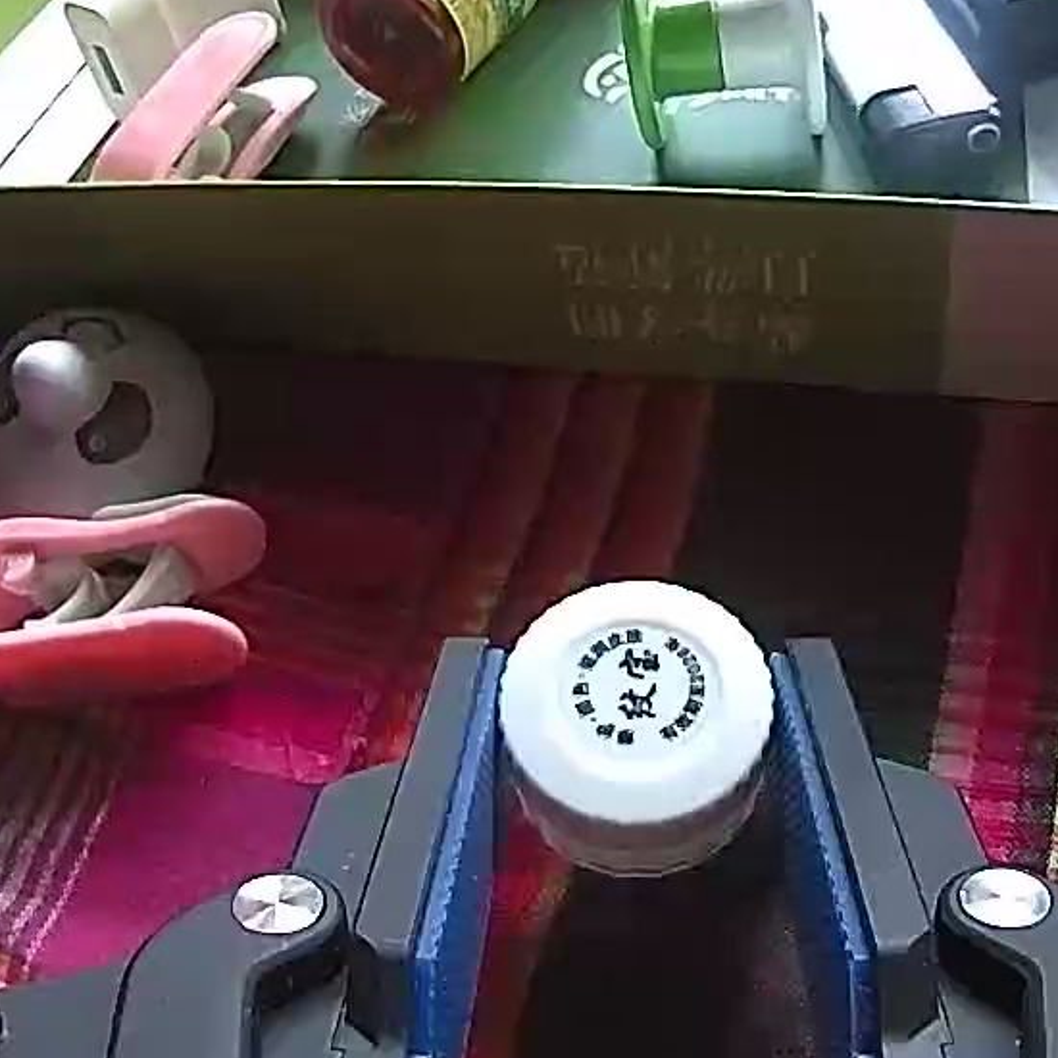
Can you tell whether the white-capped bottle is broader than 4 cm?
Nope
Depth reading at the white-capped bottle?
10.8 cm
